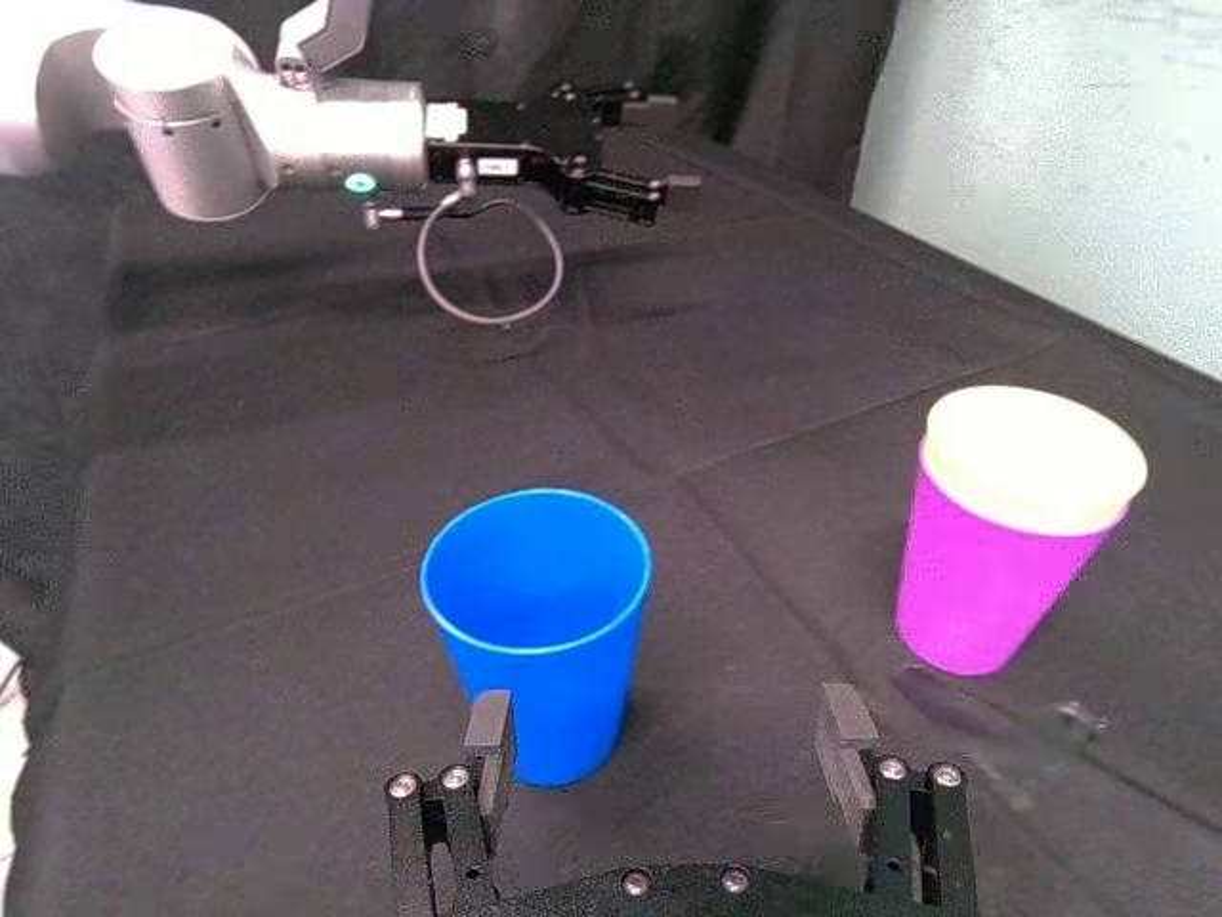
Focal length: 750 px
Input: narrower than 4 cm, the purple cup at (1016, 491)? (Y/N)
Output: N
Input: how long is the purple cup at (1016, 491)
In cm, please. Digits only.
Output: 10.2
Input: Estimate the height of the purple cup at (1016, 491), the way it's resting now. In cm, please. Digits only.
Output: 9.3
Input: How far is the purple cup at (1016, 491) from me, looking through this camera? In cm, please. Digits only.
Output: 21.9
